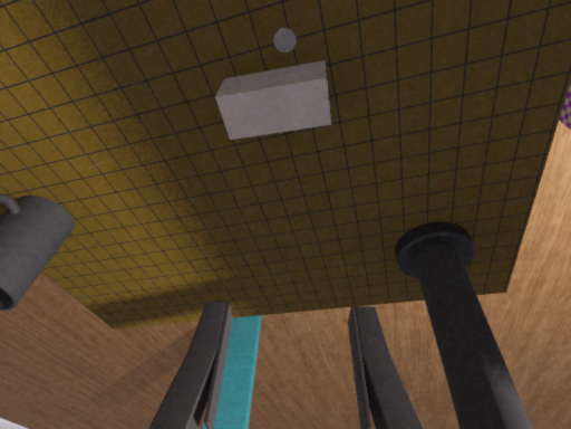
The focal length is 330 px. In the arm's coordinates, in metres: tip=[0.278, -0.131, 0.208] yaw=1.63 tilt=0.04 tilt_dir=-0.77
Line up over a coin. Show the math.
Coin: at (284, 40)
Going straight down, the gripper lands at: (300, 114)
Error right in the picture ≈ -0.014 m
Error up in the picture ≈ 0.044 m
Picture right, in the arm's axes = (cos(yaw), sin(yaw)) = (cos(1.63), sin(1.63)) = (-0.059, 0.998)
Picture up, in the arm's axes = (-sin(yaw), cos(yaw)) = (-0.998, -0.059)
Move = error right * picture right + error up * picture up = -0.014 * (-0.059, 0.998) + 0.044 * (-0.998, -0.059) = (-0.043, -0.017) m
Target = tip + move = (0.278, -0.131) + (-0.043, -0.017) = (0.235, -0.148) m
Distance to move = sqrt((-0.043)^2 + (-0.017)^2) = 0.046 m
Lined up to begin with (within 0.02 m)? 0.046 >= 0.02, so no
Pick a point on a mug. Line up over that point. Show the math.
Mug: at (28, 242)
Going straight down, the gripper lands at: (300, 114)
Error right in the picture ≈ -0.292 m
Error up in the picture ≈ -0.147 m
Picture right, in the arm's axes = (cos(yaw), sin(yaw)) = (cos(1.63), sin(1.63)) = (-0.059, 0.998)
Picture up, in the arm's axes = (-sin(yaw), cos(yaw)) = (-0.998, -0.059)
Move = error right * picture right + error up * picture up = -0.292 * (-0.059, 0.998) + (-0.147) * (-0.998, -0.059) = (0.164, -0.283) m
Target = tip + move = (0.278, -0.131) + (0.164, -0.283) = (0.442, -0.414) m
Distance to move = sqrt(0.164^2 + (-0.283)^2) = 0.327 m
Lined up to begin with (within 0.02 m)? 0.327 >= 0.02, so no
